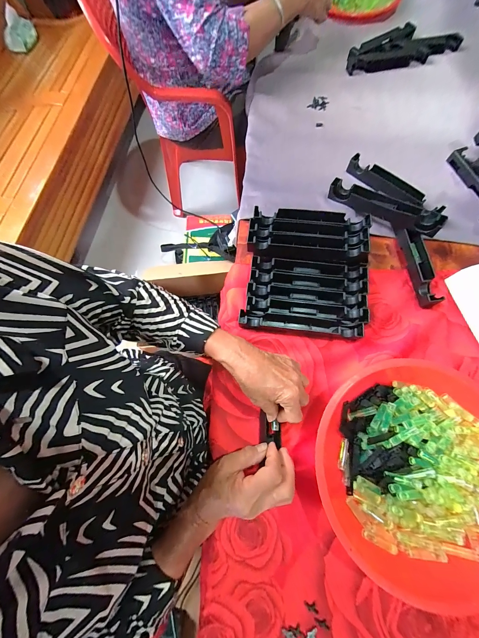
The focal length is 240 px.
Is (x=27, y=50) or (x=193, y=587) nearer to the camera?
(x=193, y=587)

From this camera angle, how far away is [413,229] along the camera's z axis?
0.43 meters

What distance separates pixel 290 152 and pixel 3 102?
136.0cm

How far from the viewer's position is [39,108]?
1041 millimetres

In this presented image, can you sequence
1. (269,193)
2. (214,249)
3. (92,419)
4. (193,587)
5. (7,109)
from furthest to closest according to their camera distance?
(7,109) → (214,249) → (193,587) → (269,193) → (92,419)

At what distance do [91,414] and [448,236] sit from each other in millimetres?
625

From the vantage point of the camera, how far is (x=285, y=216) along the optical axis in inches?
16.36

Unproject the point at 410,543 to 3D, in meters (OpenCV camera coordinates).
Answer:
(0.207, 0.272, 0.296)

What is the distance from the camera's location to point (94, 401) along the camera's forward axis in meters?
0.22

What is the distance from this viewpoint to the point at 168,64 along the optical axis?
0.65 meters

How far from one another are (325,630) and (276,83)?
1.02 meters

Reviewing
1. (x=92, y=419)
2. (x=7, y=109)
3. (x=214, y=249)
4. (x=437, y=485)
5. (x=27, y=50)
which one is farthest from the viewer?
(x=27, y=50)

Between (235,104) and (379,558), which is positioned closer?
(379,558)

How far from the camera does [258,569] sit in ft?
1.07

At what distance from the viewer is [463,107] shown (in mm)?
570

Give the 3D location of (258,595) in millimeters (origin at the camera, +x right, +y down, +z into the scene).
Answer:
(25, 357, 315)

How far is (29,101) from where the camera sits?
102.2 centimetres

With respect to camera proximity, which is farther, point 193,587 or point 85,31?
point 85,31

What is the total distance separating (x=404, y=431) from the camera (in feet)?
1.08

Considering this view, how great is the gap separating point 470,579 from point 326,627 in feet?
0.59

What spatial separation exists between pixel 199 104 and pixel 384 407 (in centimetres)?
87.3

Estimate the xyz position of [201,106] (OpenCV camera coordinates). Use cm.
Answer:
(-10.9, -60.9, 70.1)

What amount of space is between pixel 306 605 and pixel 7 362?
440mm
